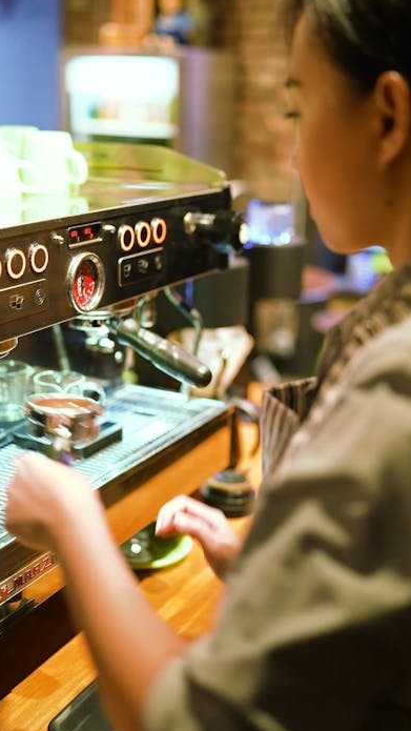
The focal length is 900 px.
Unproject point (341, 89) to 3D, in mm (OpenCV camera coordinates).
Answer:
(95, -194, 631)

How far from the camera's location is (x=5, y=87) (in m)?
6.70

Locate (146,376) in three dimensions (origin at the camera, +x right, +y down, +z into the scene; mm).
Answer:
(-103, 18, 1577)

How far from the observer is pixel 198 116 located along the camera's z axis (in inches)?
190

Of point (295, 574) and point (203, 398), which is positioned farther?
point (203, 398)

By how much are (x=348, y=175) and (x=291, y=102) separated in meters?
0.09

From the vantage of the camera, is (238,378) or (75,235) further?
(238,378)

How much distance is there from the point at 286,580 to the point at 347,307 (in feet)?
14.9

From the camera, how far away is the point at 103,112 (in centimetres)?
497

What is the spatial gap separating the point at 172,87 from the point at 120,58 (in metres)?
0.32

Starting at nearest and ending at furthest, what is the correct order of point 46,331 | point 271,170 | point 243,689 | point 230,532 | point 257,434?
point 243,689
point 230,532
point 46,331
point 257,434
point 271,170

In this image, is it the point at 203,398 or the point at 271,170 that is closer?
the point at 203,398

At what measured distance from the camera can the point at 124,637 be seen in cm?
59

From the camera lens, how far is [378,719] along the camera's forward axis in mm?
665

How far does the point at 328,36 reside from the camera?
24.6 inches

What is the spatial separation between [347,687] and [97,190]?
3.02 ft

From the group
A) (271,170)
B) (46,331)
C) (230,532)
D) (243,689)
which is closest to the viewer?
(243,689)

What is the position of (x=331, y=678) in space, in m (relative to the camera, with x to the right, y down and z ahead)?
(0.07, 0.18, 0.53)

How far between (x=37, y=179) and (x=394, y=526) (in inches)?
34.6

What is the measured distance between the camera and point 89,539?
2.12ft

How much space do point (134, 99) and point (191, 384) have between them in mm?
3931

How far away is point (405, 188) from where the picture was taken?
0.64m

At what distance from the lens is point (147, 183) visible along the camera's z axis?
1447 millimetres
